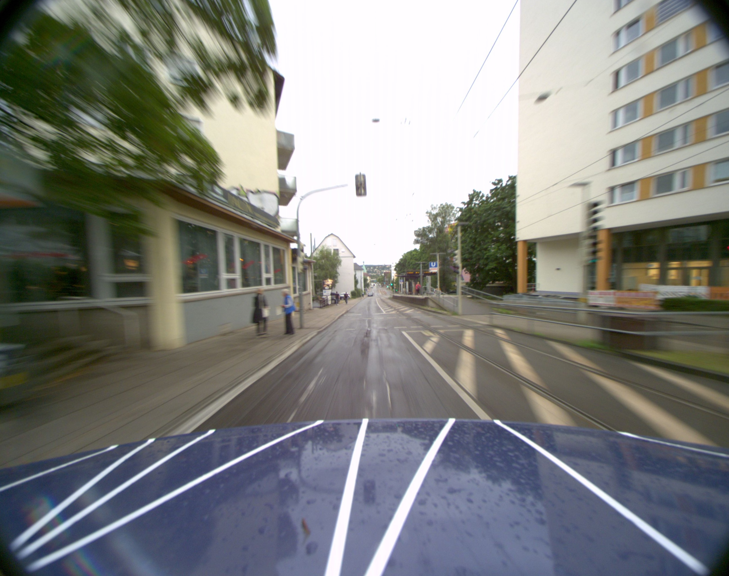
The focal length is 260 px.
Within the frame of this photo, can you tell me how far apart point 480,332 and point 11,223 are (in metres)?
11.1

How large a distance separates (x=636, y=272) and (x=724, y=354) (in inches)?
824

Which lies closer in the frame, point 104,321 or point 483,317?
point 104,321

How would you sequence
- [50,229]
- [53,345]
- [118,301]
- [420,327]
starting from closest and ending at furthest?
[50,229]
[53,345]
[118,301]
[420,327]

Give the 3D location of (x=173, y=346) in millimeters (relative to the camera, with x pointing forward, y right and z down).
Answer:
(6605, -4963, 1437)

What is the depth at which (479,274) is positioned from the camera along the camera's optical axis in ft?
122

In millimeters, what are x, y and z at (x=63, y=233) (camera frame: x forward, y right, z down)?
(2682, -3165, -596)

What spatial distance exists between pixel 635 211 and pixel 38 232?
1056 inches

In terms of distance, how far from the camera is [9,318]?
108 inches

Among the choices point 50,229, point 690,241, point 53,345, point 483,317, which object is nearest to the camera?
point 50,229

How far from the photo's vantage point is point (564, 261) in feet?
80.1

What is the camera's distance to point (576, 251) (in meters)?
23.4

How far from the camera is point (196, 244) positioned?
8.40 metres

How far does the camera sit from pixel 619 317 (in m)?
13.1

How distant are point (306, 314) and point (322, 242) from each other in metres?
50.7

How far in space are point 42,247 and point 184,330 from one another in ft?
11.3

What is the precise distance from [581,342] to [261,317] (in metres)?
9.95

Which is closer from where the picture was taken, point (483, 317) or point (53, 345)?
point (53, 345)

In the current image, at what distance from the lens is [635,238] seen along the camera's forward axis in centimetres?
1977

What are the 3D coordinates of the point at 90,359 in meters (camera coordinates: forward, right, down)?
(5.61, -6.04, 1.49)

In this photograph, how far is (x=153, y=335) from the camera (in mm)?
6282

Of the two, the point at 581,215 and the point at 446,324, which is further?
the point at 581,215

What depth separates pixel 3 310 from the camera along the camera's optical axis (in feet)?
8.75
